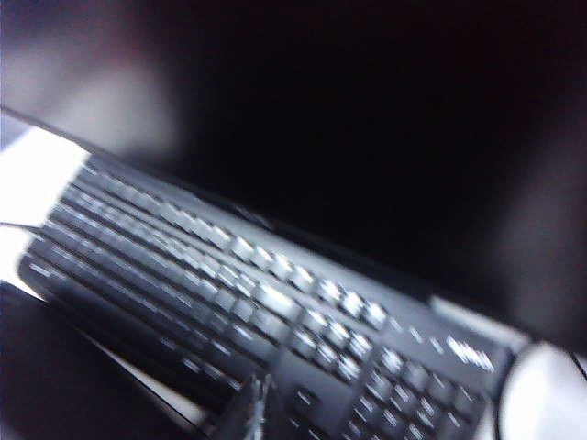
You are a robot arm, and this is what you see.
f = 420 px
1. Measured only along the gripper's pointing direction, how far away from the fingertips is the white Hasee logo? Roughly is fine. Tell me briefly.
Approximately 6 inches.
2. How much do the fingers need to go left or right to get in line with the white Hasee logo? Roughly is fine. Tell me briefly.
Approximately 5 inches right.
